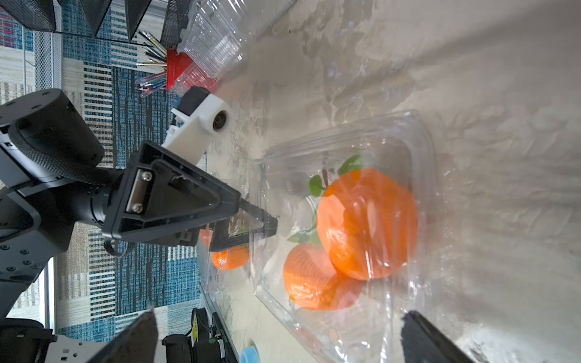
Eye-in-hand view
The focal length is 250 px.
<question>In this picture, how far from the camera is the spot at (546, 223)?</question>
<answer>122mm</answer>
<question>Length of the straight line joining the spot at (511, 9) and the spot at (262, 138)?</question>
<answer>303mm</answer>
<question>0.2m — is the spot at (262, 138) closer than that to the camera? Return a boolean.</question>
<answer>false</answer>
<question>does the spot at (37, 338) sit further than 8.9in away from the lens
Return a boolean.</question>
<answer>true</answer>
